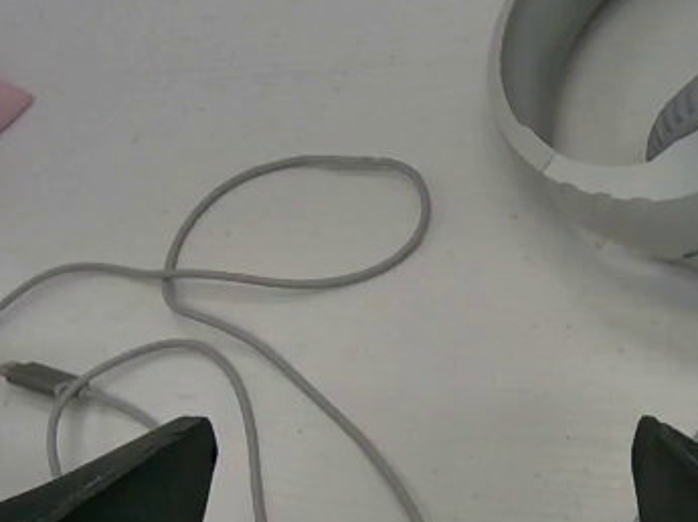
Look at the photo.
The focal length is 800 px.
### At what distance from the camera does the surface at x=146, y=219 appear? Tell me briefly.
In this image, the depth of the surface at x=146, y=219 is roughly 42.7 centimetres.

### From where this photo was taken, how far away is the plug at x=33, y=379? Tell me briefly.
Along the camera's viewing axis, the plug at x=33, y=379 is 39.9 centimetres out.

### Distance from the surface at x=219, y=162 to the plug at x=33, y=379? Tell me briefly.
distance from the plug at x=33, y=379 to the surface at x=219, y=162 is roughly 14.0 centimetres

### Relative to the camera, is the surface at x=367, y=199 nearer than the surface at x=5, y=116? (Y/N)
Y

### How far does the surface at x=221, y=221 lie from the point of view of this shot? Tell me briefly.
Looking through the camera, the surface at x=221, y=221 is about 40.8 centimetres away.

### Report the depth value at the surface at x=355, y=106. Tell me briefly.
From the viewpoint of this photo, the surface at x=355, y=106 is 40.6 centimetres away.

